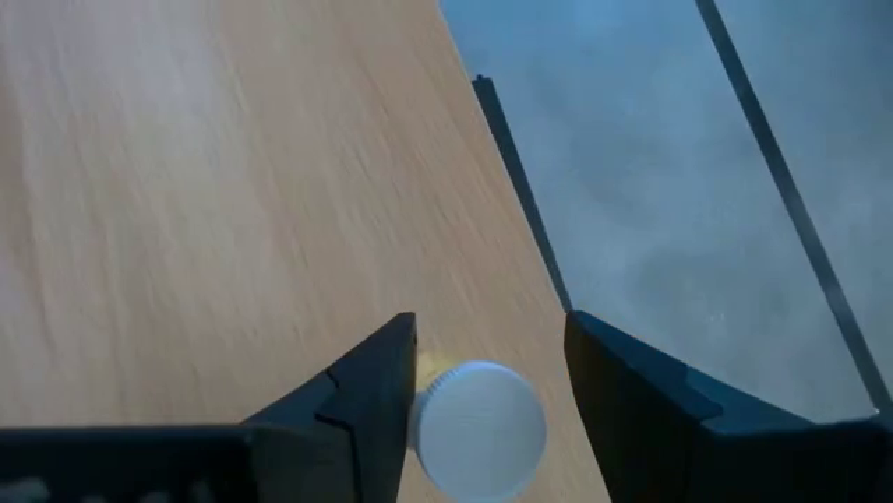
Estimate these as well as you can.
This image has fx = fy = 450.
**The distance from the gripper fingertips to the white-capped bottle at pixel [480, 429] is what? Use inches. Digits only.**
1.2

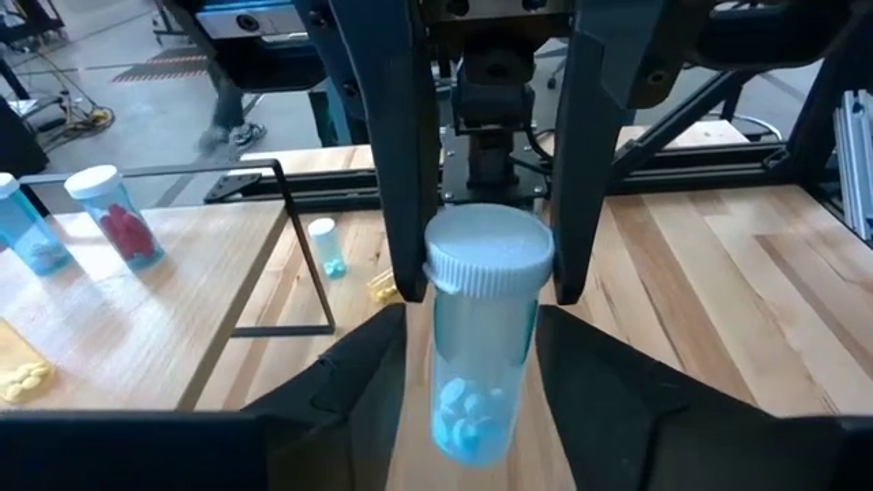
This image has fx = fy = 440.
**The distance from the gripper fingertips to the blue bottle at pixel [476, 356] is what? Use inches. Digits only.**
0.3

